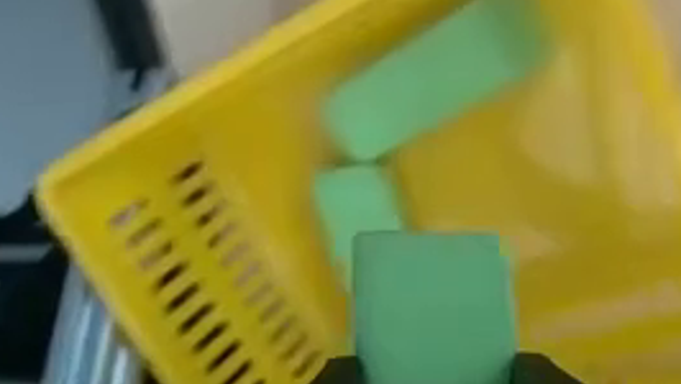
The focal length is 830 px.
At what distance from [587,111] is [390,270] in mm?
120

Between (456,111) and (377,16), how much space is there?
0.108 ft

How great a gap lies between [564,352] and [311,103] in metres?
0.097

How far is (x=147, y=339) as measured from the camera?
0.734ft

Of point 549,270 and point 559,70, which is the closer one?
point 559,70

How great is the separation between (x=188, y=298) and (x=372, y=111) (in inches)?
2.99

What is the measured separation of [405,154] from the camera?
0.233m

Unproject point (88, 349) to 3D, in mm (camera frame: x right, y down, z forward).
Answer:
(-69, 43, 227)

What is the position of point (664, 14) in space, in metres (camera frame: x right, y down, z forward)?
(0.073, -0.040, 0.188)

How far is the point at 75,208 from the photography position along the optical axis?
21.7 centimetres

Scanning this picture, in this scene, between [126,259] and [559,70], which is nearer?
[559,70]

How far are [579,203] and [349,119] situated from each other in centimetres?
6.4

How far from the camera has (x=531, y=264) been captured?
228mm

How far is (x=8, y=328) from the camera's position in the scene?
13.11 inches

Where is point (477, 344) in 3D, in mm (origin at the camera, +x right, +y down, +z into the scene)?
(17, 19, 100)

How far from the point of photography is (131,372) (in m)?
0.233

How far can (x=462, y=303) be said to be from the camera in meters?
0.103

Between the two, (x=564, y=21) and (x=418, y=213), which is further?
(x=418, y=213)

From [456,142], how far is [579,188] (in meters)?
0.035

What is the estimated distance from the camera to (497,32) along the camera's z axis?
199 millimetres

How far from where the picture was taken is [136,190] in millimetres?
233
